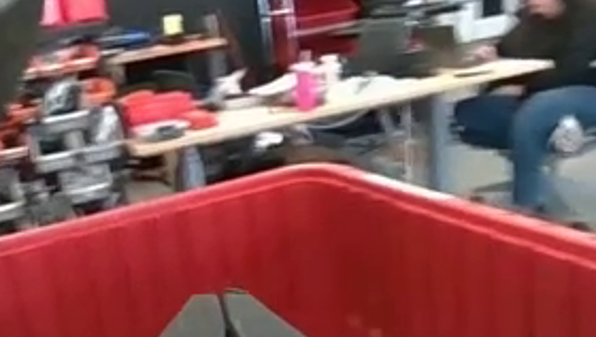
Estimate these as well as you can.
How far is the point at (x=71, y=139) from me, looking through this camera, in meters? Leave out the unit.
2.30
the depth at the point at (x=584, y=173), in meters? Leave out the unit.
4.05
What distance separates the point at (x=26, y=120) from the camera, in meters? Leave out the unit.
2.25
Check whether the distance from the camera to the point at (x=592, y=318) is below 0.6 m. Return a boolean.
true
